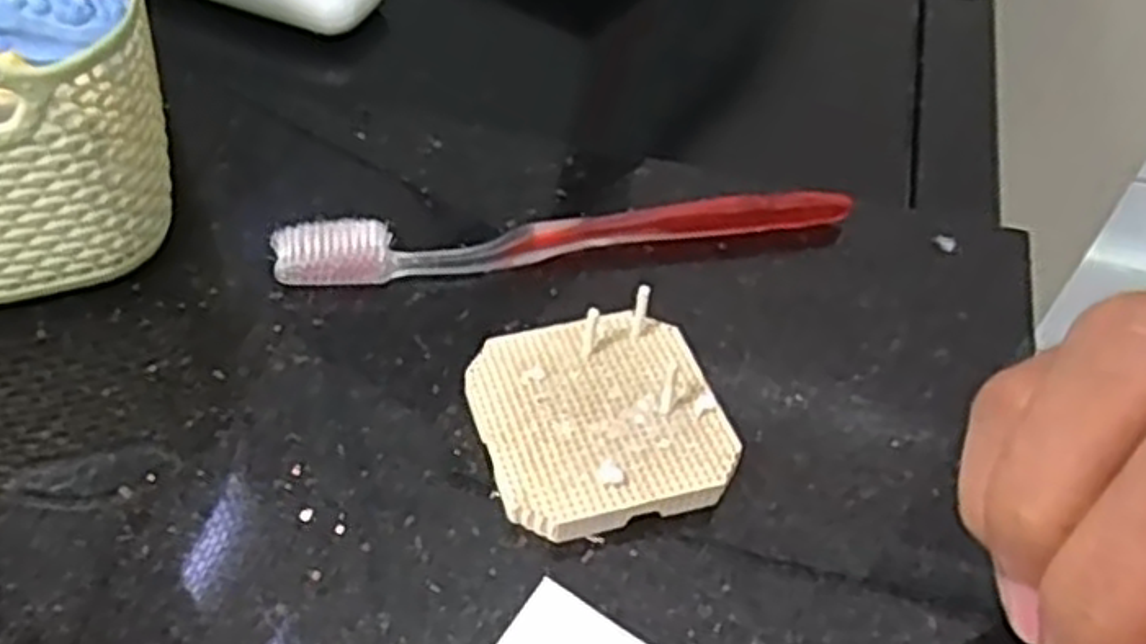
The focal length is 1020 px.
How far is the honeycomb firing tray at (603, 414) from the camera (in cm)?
28.8
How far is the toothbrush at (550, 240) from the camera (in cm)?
33.1
